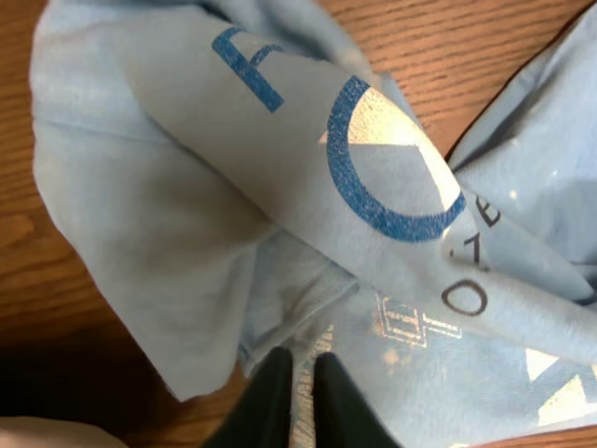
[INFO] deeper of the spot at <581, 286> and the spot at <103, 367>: the spot at <103, 367>
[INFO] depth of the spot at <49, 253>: 19.5 centimetres
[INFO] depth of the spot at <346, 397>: 6.8 centimetres
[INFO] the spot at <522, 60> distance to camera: 16.9 centimetres
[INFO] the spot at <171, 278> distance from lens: 16.2 centimetres
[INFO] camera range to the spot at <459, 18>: 16.7 centimetres
